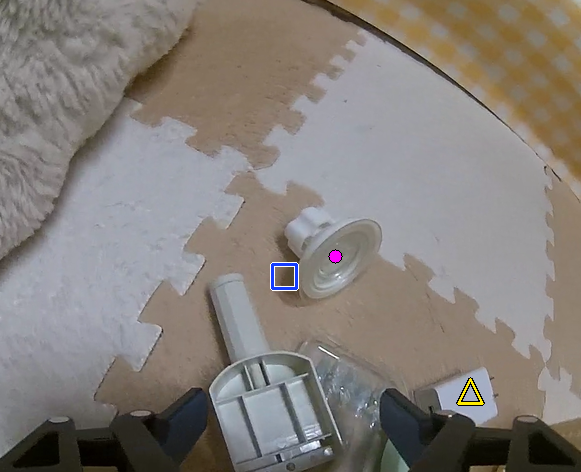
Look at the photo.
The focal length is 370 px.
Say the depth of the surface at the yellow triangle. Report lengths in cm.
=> 19.1 centimetres
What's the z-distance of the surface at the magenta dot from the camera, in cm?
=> 19.8 centimetres
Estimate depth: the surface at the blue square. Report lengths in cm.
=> 21.3 centimetres
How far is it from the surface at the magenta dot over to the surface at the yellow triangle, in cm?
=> 11.6 centimetres
